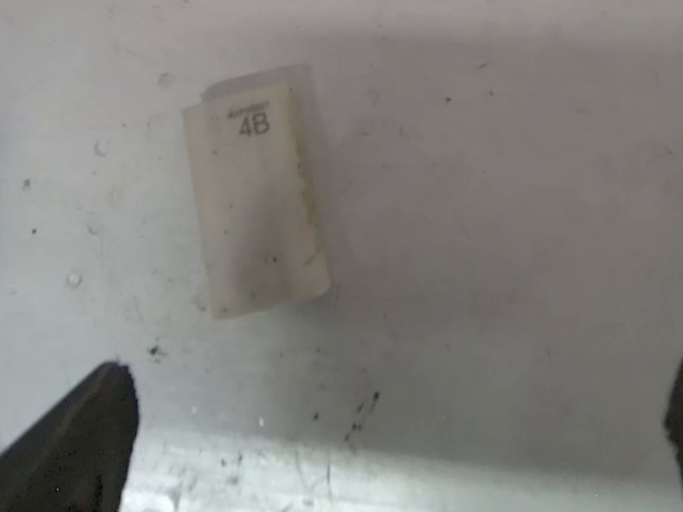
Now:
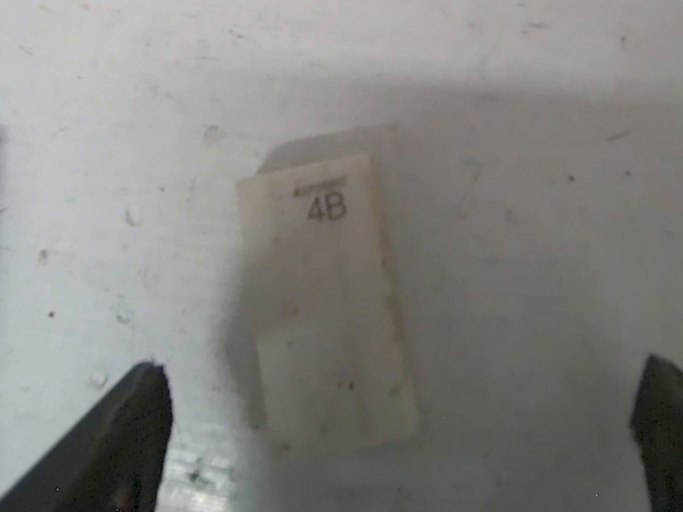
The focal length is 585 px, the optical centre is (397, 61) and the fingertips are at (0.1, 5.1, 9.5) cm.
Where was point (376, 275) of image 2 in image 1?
[293, 175]
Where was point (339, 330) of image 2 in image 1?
[265, 217]
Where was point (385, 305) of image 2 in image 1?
[301, 197]
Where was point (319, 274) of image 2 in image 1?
[248, 176]
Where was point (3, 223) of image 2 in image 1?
out of view
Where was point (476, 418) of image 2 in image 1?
[377, 287]
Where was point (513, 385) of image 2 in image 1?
[406, 259]
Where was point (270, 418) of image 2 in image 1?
[212, 290]
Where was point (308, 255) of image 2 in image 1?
[240, 162]
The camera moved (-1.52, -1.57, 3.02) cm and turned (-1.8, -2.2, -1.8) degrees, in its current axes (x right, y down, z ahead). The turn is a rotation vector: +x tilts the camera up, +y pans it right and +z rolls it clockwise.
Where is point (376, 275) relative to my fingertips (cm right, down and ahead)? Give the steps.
Match in image 1: (293, 175)
Lens distortion: small
Without the rotation = (293, 175) rotated by (1.8, 2.2, 1.8) degrees = (313, 152)
Shift in y = 152 - 275 = -123 px
Pixels from centre = 152 - 61 = 91 px
Depth = (focal length * move down - pixels from centre * move ahead) / shift = (585 * (-1.57) - 91 * 3.02) / (-123) = (-918.45 - 274.82) / (-123) = -1193.27 / (-123) = 9.7 cm
Right of the camera ≈ -0.3 cm
Down from the camera ≈ 3.3 cm
Offset = (right, down, depth) - fingertips = (-0.3, 3.3, 9.7) - (0.1, 5.1, 9.5) = (-0.4, -1.8, 0.2) cm
Between the fingers? maybe
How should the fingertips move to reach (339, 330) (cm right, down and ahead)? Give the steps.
Match in image 1: (265, 217)
Lens distortion: small
Without the rotation = (265, 217) rotated by (1.8, 2.2, 1.8) degrees = (285, 193)
Shift in y = 193 - 330 = -137 px
Pixels from centre = 193 - 61 = 132 px
Depth = (focal length * move down - pixels from centre * move ahead) / shift = (585 * (-1.57) - 132 * 3.02) / (-137) = (-918.45 - 398.64) / (-137) = -1317.09 / (-137) = 9.6 cm
Right of the camera ≈ -0.9 cm
Down from the camera ≈ 4.1 cm
Offset = (right, down, depth) - fingertips = (-0.9, 4.1, 9.6) - (0.1, 5.1, 9.5) = (-1.0, -1.0, 0.1) cm
Between the fingers? maybe
